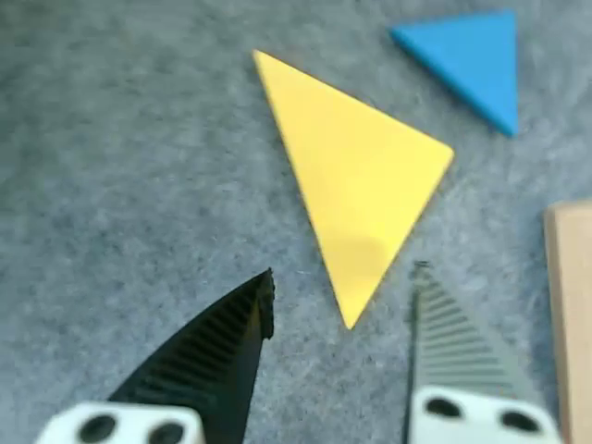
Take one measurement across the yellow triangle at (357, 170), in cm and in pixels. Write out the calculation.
Real size ≈ 4.7 cm
Endpoints: (300, 190), (440, 142)
Size in pixels = √((440 − 300)² + (190 − 142)²) = 148 px
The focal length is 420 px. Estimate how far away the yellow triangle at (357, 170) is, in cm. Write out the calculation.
Depth = focal length × real size ÷ size in pixels = 420 × 4.7 ÷ 148 = 13.3 cm
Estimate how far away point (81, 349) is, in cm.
17.2
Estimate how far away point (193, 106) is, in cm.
14.4
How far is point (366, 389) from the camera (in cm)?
15.7
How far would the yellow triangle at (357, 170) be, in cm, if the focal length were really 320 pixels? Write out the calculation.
Depth = focal length × real size ÷ size in pixels = 320 × 4.7 ÷ 148 = 10.2 cm
